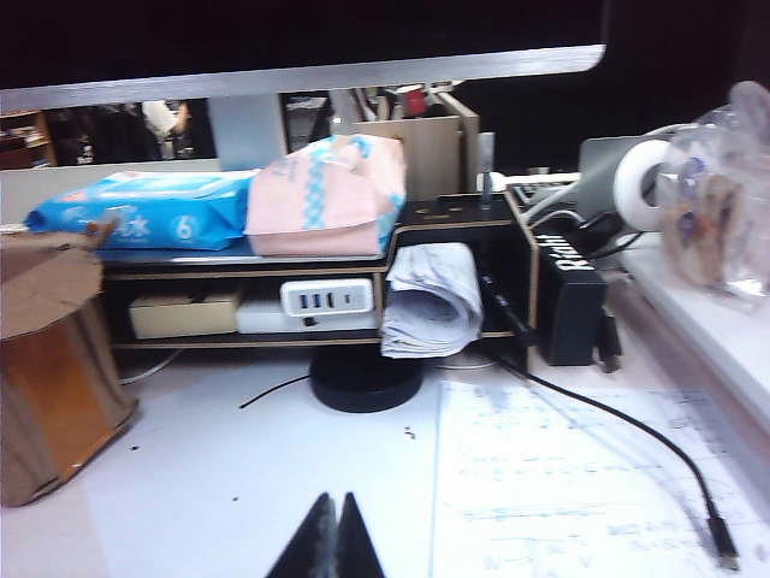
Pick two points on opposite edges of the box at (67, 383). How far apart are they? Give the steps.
Real size ≈ 17.6 cm
Edges: (67, 235), (67, 478)
Size in pixels = 478 − 235 = 243 px
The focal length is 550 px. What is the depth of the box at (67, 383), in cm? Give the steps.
Distance from the camera = focal length × real size / size in pixels = 550 × 17.6 / 243 = 39.8 cm
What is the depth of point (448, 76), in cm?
45.1
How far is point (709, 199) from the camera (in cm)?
44.9
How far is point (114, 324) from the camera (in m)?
0.50
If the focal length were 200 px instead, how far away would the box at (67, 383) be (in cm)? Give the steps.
Distance from the camera = focal length × real size / size in pixels = 200 × 17.6 / 243 = 14.5 cm
